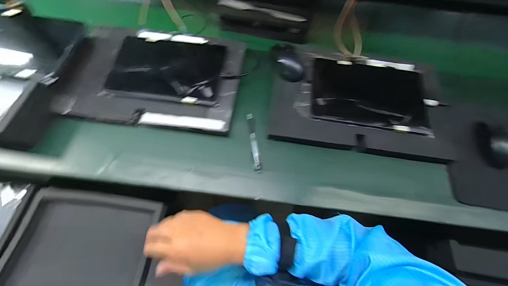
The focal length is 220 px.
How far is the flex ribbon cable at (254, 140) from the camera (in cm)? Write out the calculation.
Endpoints: (249, 113), (258, 172)
Physical span ≈ 12.9 cm
Span in pixels = √((258 − 249)² + (172 − 113)²) = 60 px
Depth = focal length × physical span / span in pixels = 220 × 12.9 / 60 = 47.3 cm
